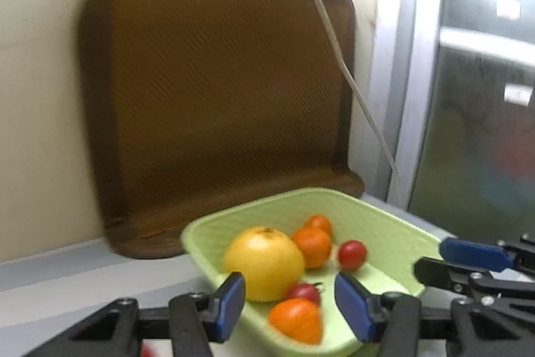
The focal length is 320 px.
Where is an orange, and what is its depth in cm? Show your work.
Position in the image: (314, 243)
Endpoints: (305, 227), (323, 264)
Size in the image = √((323 - 305)² + (264 - 227)²) = 41 px
True size ≈ 3.7 cm
Distance from the camera = focal length × true size / size in the image = 320 × 3.7 / 41 = 28.9 cm
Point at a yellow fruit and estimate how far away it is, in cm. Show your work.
Position in the image: (268, 259)
Endpoints: (240, 233), (286, 291)
Size in the image = √((286 - 240)² + (291 - 233)²) = 74 px
True size ≈ 5.6 cm
Distance from the camera = focal length × true size / size in the image = 320 × 5.6 / 74 = 24.2 cm
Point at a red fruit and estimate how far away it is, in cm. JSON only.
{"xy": [352, 251], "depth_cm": 28.2}
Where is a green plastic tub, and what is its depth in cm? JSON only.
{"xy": [396, 243], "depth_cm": 28.2}
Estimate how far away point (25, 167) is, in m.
0.25
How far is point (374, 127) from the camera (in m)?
0.40
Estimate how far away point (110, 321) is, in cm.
7.9
